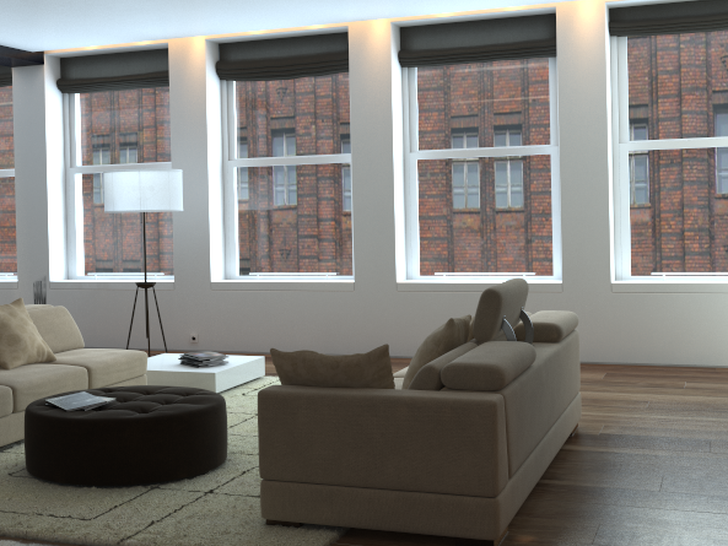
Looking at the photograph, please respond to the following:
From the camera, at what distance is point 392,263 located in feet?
32.1

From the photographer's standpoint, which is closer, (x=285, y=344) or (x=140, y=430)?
(x=140, y=430)

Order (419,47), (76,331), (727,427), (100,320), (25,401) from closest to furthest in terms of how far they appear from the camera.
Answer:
1. (25,401)
2. (727,427)
3. (76,331)
4. (419,47)
5. (100,320)

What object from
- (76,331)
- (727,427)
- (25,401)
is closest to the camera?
(25,401)

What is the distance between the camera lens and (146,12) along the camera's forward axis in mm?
8756

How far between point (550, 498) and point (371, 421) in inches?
44.7

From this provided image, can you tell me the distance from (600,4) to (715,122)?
4.47ft

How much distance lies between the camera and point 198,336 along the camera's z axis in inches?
411

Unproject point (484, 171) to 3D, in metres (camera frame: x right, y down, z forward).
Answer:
(1.07, -0.91, 9.82)

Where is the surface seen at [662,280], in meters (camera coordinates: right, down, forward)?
(2.50, 0.06, 9.42)

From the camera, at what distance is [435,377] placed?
452cm

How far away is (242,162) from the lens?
1054cm

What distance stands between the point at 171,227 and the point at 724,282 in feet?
17.0

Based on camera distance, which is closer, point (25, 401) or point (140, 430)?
point (140, 430)

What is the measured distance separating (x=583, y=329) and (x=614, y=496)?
4295 mm

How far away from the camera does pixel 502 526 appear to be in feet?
14.3

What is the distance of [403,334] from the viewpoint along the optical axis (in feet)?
32.1

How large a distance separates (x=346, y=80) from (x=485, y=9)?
5.31 ft

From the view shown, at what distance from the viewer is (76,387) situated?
22.1 ft

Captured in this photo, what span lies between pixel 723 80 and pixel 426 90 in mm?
2518

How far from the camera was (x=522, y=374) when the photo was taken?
16.1ft

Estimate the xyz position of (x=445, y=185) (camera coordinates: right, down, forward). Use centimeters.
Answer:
(73, -79, 994)

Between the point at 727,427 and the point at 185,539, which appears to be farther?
the point at 727,427
